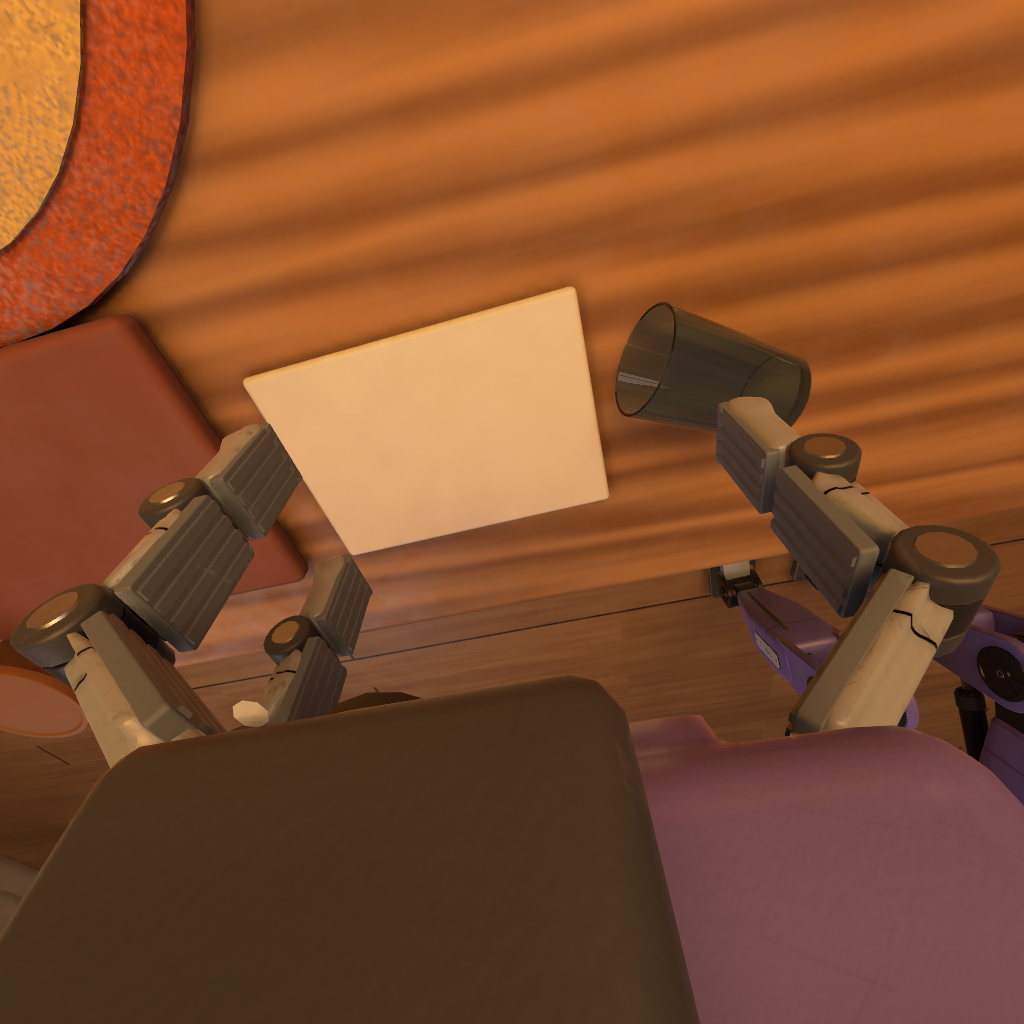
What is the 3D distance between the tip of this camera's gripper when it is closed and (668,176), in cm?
21.1

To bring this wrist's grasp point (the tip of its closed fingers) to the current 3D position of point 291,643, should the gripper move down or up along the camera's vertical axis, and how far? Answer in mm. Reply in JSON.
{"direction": "down", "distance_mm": 51}

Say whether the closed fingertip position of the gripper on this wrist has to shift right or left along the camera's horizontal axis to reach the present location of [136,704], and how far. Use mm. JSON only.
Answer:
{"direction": "left", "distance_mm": 51}

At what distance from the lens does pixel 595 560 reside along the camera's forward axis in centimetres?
42.1

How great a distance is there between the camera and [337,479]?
351 mm

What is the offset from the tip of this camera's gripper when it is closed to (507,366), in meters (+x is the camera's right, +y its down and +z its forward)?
(-0.003, -0.082, 0.150)

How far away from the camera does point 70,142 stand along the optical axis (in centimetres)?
22.8

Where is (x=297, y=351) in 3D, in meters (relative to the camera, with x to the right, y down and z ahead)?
(-0.136, -0.102, 0.301)

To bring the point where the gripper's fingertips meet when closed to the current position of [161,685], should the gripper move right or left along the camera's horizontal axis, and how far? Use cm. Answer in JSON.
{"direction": "left", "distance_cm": 5.0}

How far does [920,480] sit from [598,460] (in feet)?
0.871

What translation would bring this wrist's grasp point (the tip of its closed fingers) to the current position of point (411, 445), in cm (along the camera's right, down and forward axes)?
(-7.1, -3.6, 18.2)

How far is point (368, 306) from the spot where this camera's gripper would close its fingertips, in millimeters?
195

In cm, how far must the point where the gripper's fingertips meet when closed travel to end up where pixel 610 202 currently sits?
19.6

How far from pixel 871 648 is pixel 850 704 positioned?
0.44 inches

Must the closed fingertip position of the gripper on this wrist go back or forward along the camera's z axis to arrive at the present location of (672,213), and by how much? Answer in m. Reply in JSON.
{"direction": "forward", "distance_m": 0.109}

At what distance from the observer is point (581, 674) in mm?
1317

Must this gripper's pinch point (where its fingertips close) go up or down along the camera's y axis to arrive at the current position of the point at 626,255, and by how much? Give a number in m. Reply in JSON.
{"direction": "up", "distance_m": 0.137}

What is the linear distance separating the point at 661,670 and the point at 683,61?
131.7 cm

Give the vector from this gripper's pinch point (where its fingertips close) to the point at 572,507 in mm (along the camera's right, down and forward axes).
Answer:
(49, 8, 230)

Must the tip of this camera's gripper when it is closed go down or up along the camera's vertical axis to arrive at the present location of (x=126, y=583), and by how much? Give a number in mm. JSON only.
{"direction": "down", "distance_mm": 25}
